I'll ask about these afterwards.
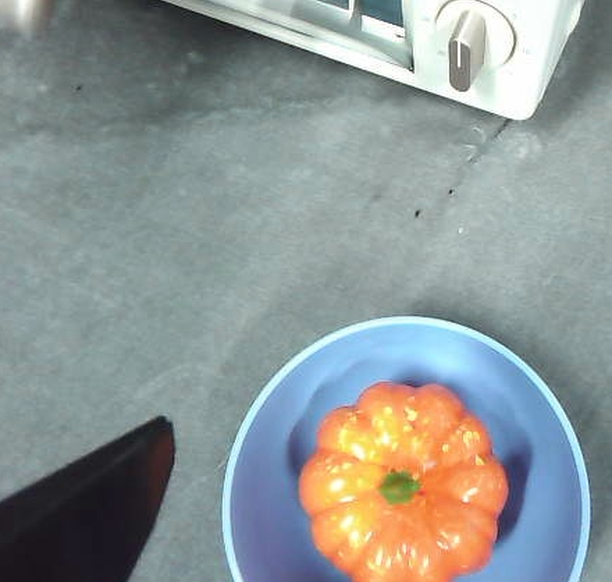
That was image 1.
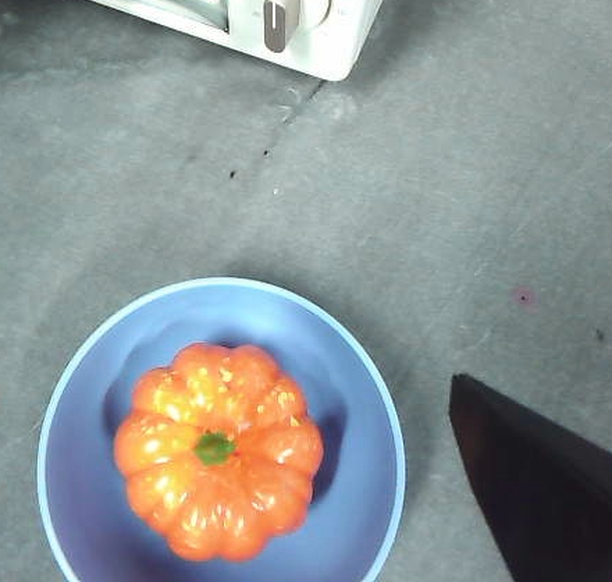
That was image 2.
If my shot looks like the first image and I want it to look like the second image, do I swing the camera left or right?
right
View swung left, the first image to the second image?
no
